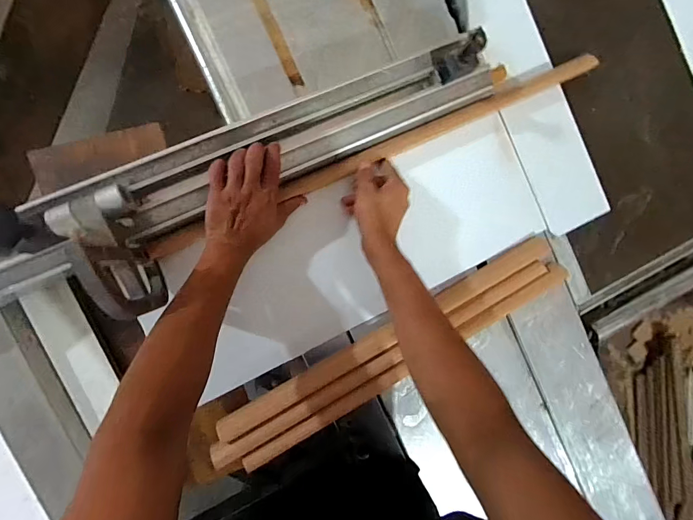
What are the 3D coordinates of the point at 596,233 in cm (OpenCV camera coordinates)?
(42.6, -4.6, 63.6)

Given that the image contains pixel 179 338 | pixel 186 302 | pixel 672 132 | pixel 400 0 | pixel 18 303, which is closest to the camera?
pixel 179 338

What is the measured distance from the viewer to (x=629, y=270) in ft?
2.117

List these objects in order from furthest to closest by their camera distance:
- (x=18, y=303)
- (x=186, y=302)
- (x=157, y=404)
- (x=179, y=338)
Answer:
(x=18, y=303), (x=186, y=302), (x=179, y=338), (x=157, y=404)

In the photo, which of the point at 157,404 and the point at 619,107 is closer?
the point at 157,404

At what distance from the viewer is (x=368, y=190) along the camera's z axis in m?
0.476

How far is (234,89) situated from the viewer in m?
0.537

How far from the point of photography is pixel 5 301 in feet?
1.601

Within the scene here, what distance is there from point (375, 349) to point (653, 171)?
22.13 inches

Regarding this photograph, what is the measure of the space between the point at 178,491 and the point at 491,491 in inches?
10.06

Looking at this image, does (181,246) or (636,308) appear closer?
(181,246)

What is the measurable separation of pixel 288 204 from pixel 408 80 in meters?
0.237

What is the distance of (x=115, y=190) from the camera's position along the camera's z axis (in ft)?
1.337

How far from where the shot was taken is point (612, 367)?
4.926ft

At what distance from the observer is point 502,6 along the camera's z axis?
58.1cm

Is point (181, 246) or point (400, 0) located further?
point (400, 0)

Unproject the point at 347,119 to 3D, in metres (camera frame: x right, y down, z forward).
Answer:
(0.002, -0.187, 0.499)

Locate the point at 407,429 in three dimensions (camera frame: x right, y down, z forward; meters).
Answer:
(0.092, 0.259, 0.570)

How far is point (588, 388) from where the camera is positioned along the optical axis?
623mm

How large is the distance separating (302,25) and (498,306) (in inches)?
19.97

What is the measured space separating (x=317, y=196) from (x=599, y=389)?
1.852 ft

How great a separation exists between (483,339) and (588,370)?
0.668 feet

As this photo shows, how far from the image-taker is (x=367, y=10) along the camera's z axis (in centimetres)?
56.2
